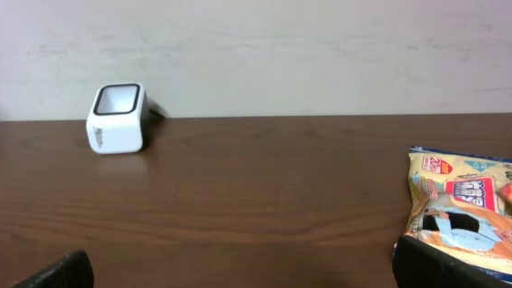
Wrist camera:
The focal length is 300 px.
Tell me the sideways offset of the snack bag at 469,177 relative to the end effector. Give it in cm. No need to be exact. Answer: From here, 28 cm right.
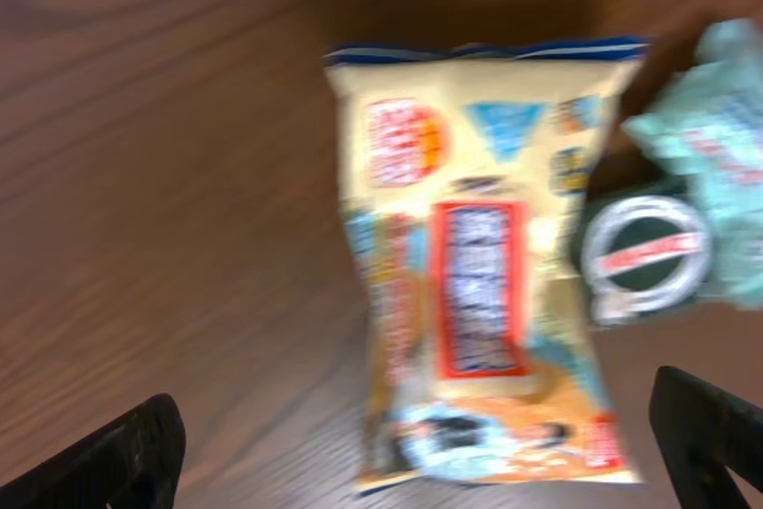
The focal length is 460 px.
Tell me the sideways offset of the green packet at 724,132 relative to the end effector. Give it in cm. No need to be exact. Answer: From here, 14 cm right.
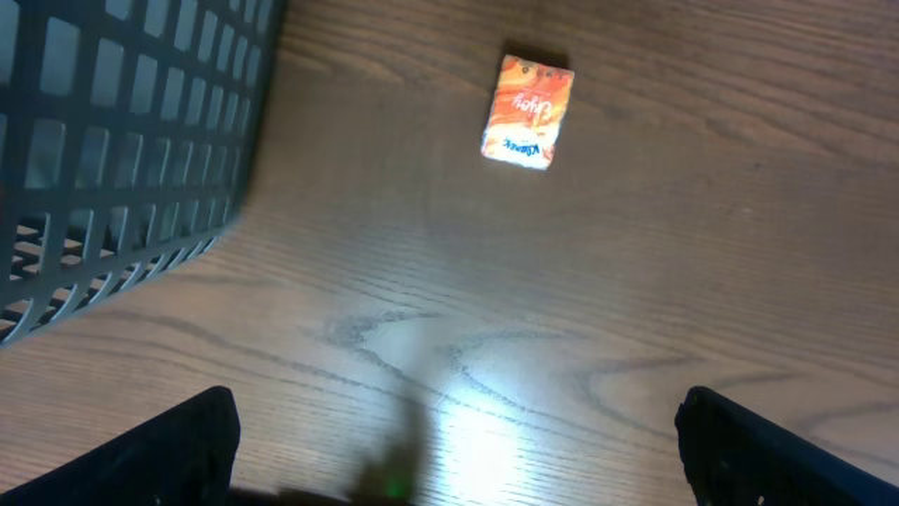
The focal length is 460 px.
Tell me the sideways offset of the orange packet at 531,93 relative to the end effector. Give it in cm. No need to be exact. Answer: From here, 6 cm right.
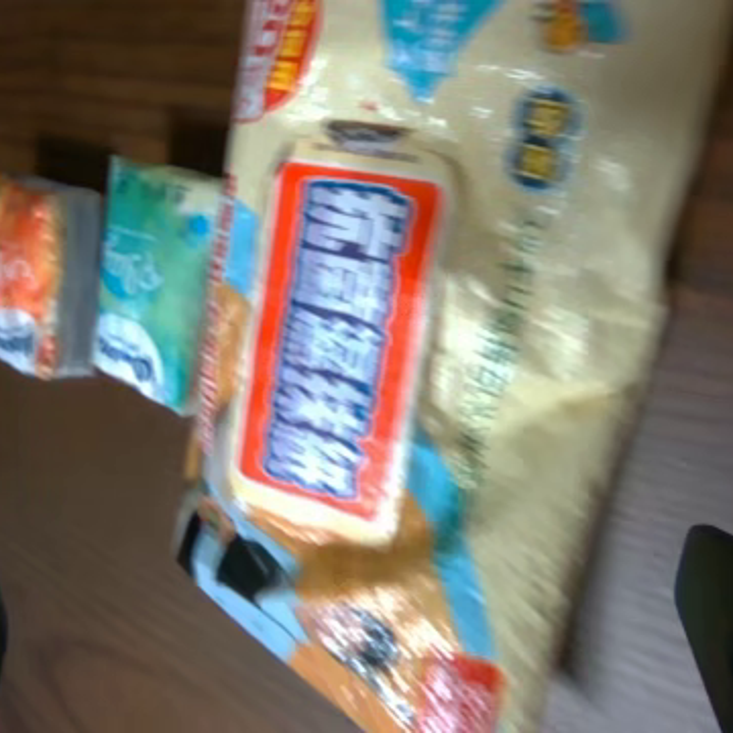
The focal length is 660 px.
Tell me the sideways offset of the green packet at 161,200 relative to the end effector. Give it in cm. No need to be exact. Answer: From here, 5 cm left.
